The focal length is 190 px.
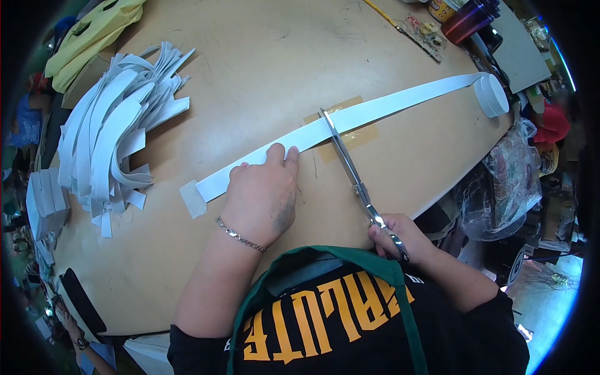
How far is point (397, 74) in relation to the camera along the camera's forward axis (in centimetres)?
26.7

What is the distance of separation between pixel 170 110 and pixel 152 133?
5.7 centimetres

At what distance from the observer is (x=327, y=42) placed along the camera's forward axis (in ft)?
0.836

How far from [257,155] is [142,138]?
0.173 metres

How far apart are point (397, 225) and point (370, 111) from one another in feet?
0.570

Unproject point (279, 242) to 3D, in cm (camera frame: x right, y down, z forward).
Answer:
(-2.7, 7.4, 27.1)

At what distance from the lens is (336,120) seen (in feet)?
0.862

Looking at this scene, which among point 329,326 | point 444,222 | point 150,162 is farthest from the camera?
point 444,222

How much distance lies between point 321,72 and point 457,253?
128.4cm

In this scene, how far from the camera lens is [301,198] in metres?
0.274

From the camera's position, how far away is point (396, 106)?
0.268 meters

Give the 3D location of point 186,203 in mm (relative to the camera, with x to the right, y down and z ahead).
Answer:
(-171, 19, 260)

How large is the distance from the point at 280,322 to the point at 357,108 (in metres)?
0.305

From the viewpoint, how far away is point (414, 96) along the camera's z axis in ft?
0.886

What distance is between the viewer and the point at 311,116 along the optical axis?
26.5 cm

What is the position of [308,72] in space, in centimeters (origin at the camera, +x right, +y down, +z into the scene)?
(1.6, -18.6, 26.0)

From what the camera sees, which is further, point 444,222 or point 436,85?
point 444,222

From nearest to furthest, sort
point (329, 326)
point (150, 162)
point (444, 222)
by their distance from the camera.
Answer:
point (329, 326), point (150, 162), point (444, 222)

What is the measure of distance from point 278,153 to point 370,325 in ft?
0.692

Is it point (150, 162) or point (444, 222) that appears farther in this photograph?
point (444, 222)

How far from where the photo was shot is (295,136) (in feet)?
0.867

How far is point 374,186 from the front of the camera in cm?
28.2
